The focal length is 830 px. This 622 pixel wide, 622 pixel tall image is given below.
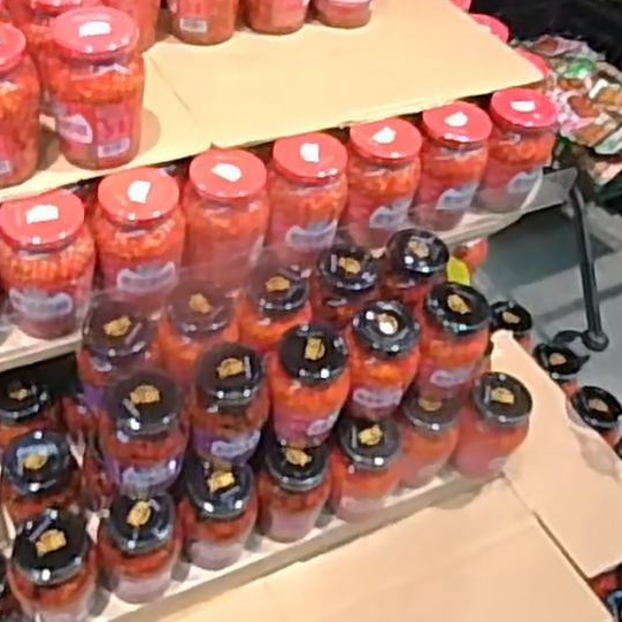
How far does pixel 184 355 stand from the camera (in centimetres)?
71.5

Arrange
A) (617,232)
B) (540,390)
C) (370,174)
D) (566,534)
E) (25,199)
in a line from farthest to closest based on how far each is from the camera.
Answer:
(617,232)
(540,390)
(566,534)
(370,174)
(25,199)

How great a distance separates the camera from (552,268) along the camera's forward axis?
94.61 inches

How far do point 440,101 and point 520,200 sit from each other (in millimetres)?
148

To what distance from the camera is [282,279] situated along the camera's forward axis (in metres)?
0.752

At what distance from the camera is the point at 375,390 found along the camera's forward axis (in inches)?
29.52

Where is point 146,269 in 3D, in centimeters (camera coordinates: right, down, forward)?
(-14.3, -3.6, 71.4)

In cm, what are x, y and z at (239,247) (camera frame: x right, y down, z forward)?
(-6.6, -5.9, 76.1)

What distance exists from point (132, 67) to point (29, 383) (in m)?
0.314

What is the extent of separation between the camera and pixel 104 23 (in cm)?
63.4

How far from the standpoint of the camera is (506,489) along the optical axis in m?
0.934

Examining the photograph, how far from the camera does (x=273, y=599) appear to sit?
2.702 ft

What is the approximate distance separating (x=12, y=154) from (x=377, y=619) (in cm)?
54.2

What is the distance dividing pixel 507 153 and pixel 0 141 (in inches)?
20.07

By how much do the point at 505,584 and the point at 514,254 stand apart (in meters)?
1.649

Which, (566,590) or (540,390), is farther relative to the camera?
(540,390)

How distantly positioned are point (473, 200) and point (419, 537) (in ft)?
1.165

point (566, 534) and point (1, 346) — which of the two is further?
point (566, 534)

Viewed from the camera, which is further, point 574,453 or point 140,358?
point 574,453

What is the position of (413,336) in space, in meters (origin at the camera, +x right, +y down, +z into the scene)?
(0.088, 0.021, 0.739)

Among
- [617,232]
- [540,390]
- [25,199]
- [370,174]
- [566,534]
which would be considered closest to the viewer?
[25,199]

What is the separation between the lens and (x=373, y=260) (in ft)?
2.698

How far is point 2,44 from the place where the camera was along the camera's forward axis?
0.606m
